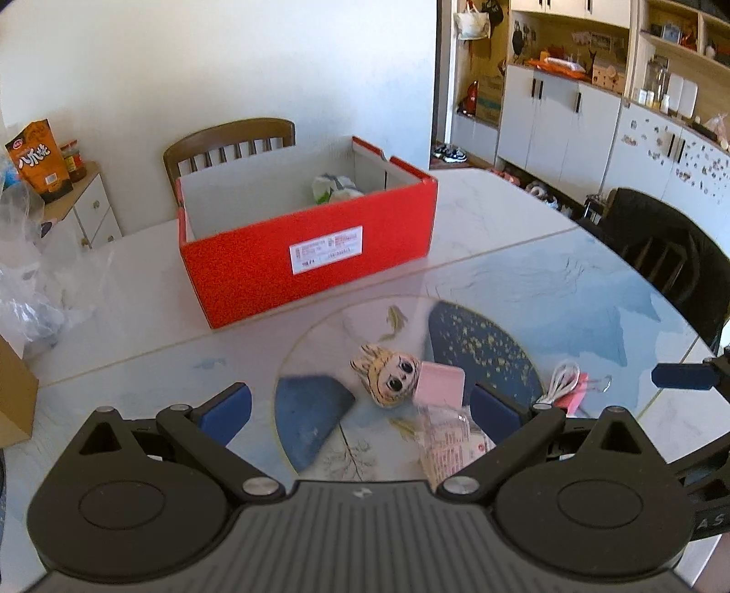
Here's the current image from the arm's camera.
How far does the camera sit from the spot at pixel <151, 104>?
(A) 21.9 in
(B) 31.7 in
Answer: B
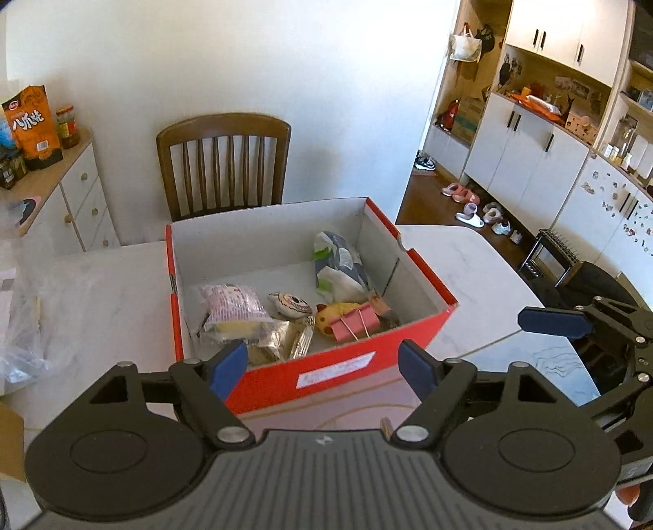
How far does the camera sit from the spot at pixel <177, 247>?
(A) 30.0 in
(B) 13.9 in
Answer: B
